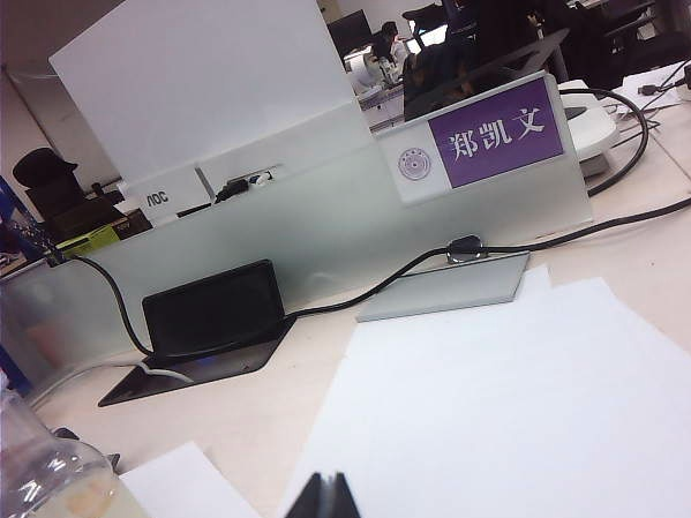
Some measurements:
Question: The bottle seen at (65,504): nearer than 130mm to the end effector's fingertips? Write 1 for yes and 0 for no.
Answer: 0

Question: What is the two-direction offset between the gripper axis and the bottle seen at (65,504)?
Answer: left 139mm and down 140mm

